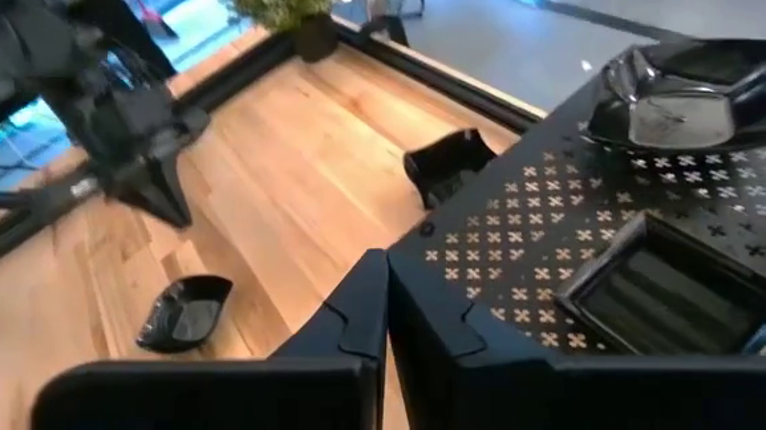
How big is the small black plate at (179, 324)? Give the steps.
True size ≈ 8.1 cm
Edge pixels: (167, 351), (203, 275)
Size in pixels = sqrt((203 - 167)^2 + (351 - 275)^2) = 84 px
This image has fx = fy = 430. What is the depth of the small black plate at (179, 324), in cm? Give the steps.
Depth = focal length * true size / size in pixels = 430 * 8.1 / 84 = 41.5 cm
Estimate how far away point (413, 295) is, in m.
0.08
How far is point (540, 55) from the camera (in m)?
1.84
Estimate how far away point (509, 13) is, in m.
2.09
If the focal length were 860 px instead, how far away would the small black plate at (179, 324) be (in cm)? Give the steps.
Depth = focal length * true size / size in pixels = 860 * 8.1 / 84 = 82.9 cm
